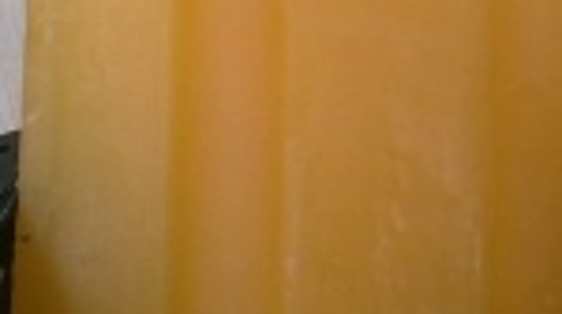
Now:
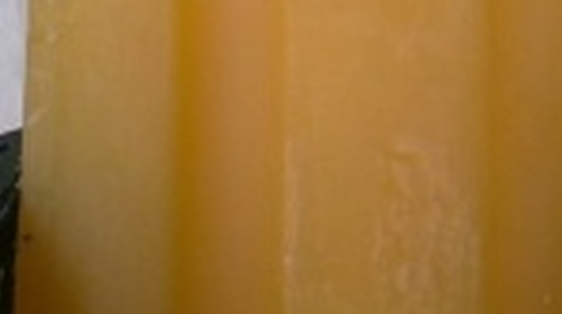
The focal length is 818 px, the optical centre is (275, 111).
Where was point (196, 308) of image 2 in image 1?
moved
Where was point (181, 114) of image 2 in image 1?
moved
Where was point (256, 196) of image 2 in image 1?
moved
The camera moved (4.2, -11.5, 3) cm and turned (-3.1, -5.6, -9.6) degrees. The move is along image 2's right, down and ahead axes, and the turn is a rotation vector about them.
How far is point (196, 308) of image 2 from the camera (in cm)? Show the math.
Match in image 1: it moved, so can't triangulate
Depth by eye ≈ 7.5 cm
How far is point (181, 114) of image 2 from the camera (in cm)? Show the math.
Match in image 1: it moved, so can't triangulate
Depth by eye ≈ 7.7 cm
